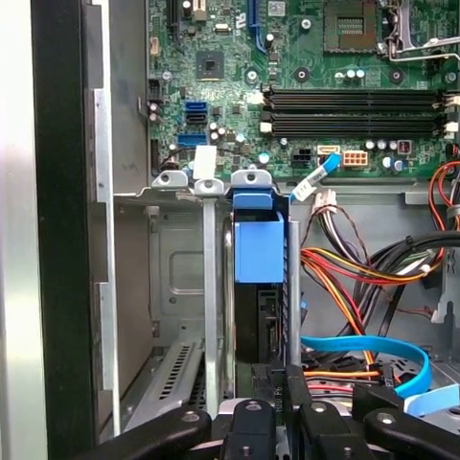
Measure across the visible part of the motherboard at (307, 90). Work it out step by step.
Physical span ~ 24.6 cm
Endpoints: (148, 90), (454, 90)
Apparent span = 454 - 148 = 306 px
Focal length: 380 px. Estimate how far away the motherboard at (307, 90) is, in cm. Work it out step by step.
Distance = focal length * physical span / apparent span = 380 * 24.6 / 306 = 30.5 cm
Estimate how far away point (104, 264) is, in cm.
15.4
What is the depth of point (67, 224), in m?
0.146
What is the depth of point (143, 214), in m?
0.301
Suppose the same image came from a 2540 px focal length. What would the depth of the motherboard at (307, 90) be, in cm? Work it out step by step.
Distance = focal length * physical span / apparent span = 2540 * 24.6 / 306 = 204.2 cm
